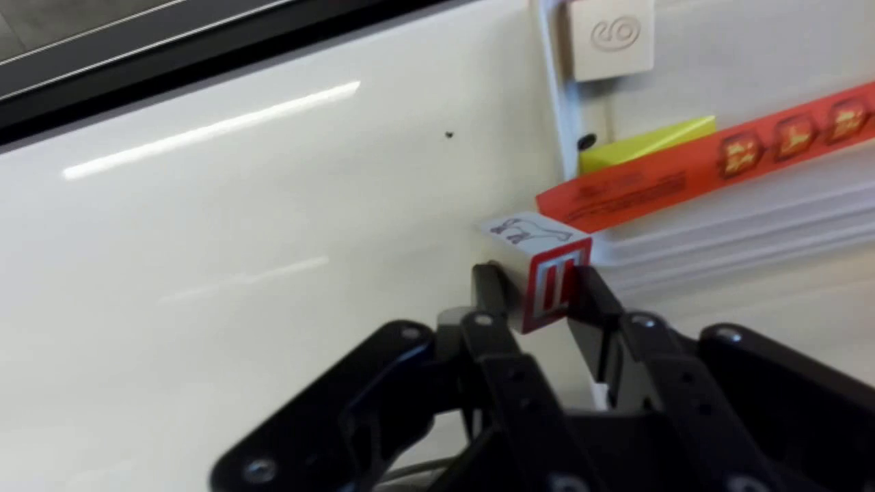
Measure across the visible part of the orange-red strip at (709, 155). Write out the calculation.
Actual size ≈ 2.5 cm
Edge pixels: (703, 136), (720, 188)
Size in the image = sqrt((720 - 703)^2 + (188 - 136)^2) = 55 px
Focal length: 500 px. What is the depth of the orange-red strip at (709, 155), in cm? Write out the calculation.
Distance = focal length * actual size / size in the image = 500 * 2.5 / 55 = 22.7 cm
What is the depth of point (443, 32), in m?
0.237
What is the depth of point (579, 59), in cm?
21.8
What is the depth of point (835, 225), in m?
0.257
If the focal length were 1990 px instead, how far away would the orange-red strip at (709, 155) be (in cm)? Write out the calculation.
Distance = focal length * actual size / size in the image = 1990 * 2.5 / 55 = 90.5 cm
